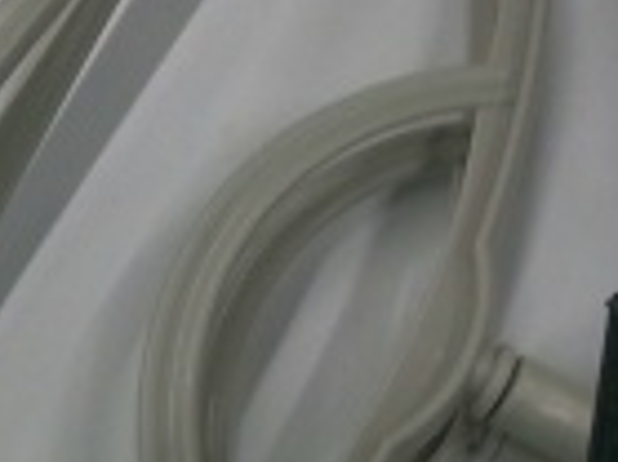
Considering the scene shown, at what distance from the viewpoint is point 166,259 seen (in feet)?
0.64

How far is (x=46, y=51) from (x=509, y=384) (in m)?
0.12

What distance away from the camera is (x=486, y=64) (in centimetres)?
21.2

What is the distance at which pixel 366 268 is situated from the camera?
19.8 centimetres

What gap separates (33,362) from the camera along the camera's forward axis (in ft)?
0.60

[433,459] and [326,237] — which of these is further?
[326,237]

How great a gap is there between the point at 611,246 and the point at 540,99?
3.7cm

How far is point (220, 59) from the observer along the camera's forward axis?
0.730 ft

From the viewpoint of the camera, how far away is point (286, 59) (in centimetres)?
22.3

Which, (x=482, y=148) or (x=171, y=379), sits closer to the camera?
(x=171, y=379)

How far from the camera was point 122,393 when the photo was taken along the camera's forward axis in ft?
0.59

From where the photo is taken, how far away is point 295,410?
0.18m

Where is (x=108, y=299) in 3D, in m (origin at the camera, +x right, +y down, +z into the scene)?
(-0.041, 0.014, 0.190)

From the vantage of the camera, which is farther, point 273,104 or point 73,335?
point 273,104

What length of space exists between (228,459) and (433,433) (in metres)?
0.04

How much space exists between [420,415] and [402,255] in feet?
0.13

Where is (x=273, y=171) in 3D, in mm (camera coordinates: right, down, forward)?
(-8, -12, 191)

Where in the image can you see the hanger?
(397, 330)
